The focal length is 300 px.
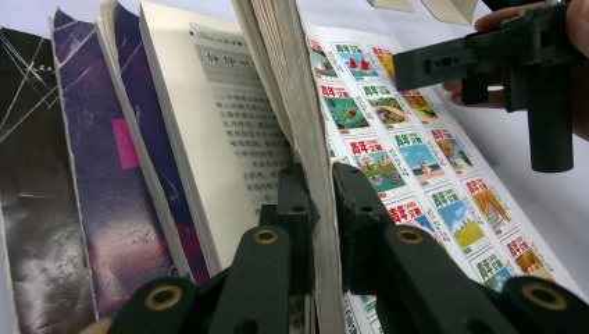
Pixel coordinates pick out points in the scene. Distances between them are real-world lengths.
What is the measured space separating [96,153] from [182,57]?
63 mm

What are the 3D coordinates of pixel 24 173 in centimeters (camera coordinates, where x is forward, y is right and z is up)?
(11.4, -10.3, -0.2)

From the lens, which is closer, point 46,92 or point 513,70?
point 46,92

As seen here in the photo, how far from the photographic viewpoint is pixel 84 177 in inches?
4.47

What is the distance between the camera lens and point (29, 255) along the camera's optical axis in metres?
0.10

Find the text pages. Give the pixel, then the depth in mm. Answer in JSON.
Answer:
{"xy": [229, 139], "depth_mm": 137}

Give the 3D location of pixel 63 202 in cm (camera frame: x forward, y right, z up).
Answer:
(11.5, -8.9, -1.4)

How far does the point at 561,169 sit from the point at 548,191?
94 millimetres

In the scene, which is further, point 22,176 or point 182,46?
point 182,46

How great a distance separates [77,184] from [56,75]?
0.06 metres

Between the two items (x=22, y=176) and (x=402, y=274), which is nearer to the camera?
(x=402, y=274)

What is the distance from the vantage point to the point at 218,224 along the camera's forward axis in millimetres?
118

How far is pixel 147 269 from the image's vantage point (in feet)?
0.36

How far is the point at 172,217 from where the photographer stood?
0.388 ft

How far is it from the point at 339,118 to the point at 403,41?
20.9 centimetres

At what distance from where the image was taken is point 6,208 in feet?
0.35

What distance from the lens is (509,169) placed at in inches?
11.10

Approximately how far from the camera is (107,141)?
0.406ft
